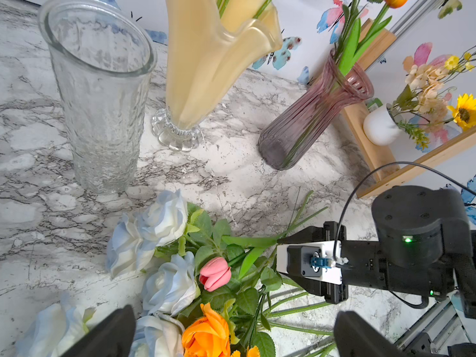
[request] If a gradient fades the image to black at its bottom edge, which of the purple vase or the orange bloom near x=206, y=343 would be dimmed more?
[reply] the orange bloom
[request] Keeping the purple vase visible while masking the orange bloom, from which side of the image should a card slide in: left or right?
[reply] left
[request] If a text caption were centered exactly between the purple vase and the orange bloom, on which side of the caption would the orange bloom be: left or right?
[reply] left
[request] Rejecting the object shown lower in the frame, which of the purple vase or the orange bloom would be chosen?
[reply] the purple vase
